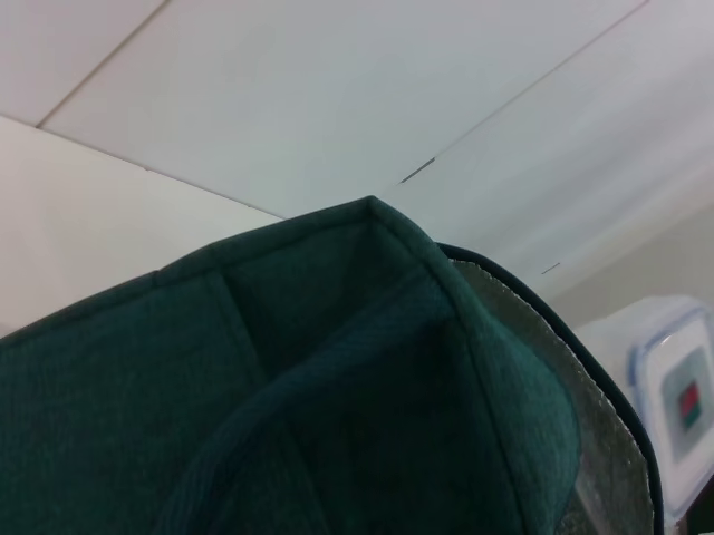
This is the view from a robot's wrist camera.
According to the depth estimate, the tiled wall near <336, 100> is 536mm from the camera.
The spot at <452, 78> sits 580mm from the camera.
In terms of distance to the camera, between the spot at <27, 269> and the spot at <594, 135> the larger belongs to the spot at <594, 135>.
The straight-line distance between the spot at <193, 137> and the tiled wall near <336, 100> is 115mm.
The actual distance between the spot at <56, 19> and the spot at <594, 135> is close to 660mm.
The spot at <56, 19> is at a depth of 362mm.
